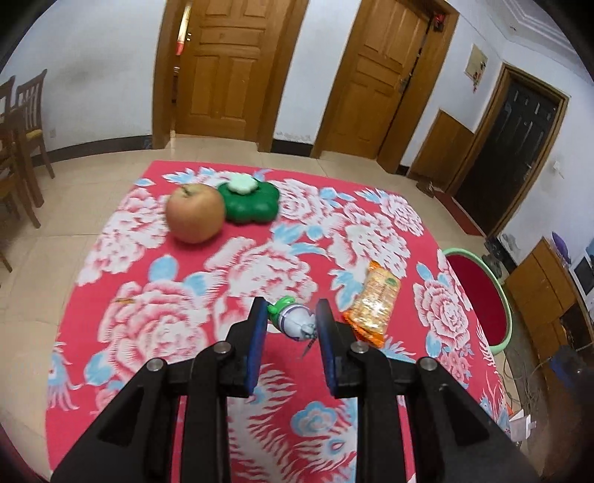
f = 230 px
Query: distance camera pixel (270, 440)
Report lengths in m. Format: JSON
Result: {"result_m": 0.128}
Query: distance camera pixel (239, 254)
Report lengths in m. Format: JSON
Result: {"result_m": 0.255}
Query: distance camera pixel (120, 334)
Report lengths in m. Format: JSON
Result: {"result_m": 0.151}
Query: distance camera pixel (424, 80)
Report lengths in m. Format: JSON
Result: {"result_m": 1.469}
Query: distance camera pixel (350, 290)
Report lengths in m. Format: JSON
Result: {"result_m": 0.256}
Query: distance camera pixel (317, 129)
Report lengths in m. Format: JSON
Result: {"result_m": 1.708}
